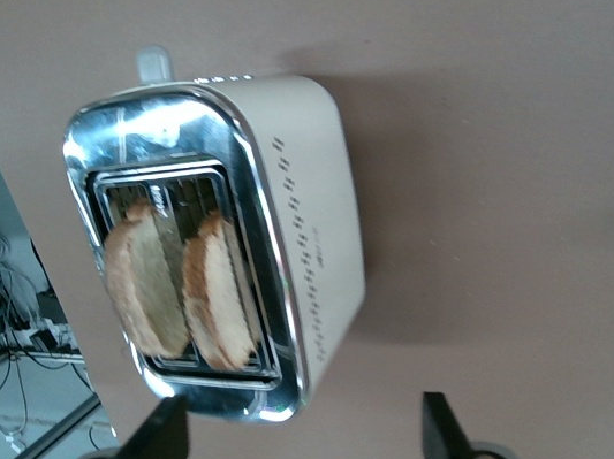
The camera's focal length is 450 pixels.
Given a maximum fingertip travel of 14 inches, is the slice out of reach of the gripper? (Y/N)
N
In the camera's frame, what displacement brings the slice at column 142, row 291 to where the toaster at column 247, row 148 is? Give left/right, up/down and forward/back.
Right by 3 inches, up by 3 inches, back by 1 inch
